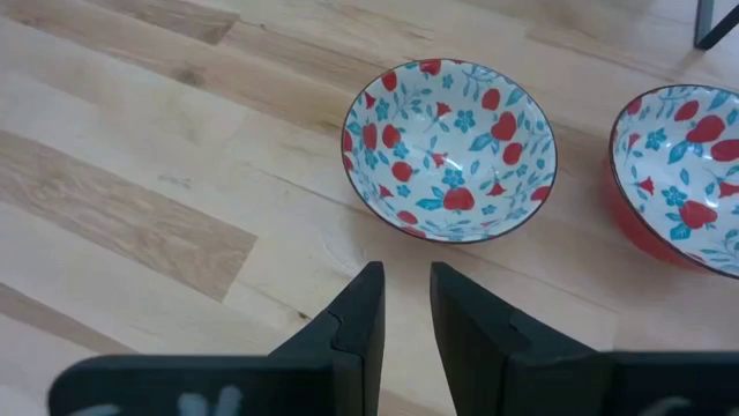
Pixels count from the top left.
The three-part move needed to put the fingertips on the floral bowl at column 450, row 149 is 1.7 inches to the right, 0.2 inches up and 6.3 inches forward.
